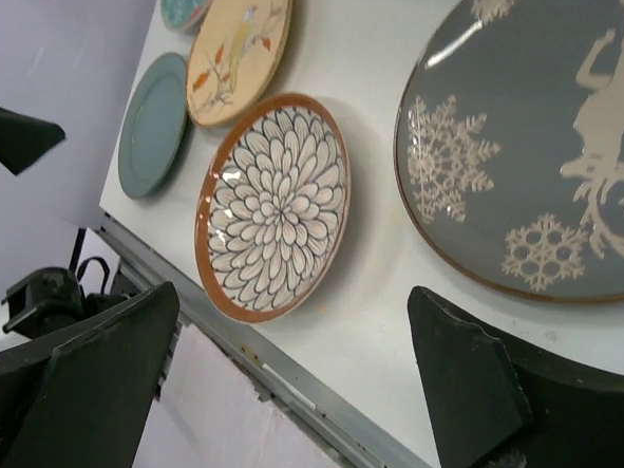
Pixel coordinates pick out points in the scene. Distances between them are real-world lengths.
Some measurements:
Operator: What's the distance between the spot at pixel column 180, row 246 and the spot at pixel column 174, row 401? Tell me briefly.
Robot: That's roughly 18.9 centimeters.
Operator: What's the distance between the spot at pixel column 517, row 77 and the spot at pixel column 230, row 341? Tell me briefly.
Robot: That's roughly 34.1 centimeters.
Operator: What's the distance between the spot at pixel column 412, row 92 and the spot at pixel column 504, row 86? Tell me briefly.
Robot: That's roughly 6.5 centimeters.
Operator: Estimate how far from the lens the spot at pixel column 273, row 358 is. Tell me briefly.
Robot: I'd estimate 37.4 centimeters.
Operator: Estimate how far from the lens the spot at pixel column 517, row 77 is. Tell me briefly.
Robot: Roughly 25.3 centimeters from the viewpoint.
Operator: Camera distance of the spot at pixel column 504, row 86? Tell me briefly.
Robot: I'd say 25.8 centimeters.
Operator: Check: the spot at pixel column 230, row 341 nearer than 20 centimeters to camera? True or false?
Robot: False.
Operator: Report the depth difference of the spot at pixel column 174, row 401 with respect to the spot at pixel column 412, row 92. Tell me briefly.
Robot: The gap is 17.6 centimeters.
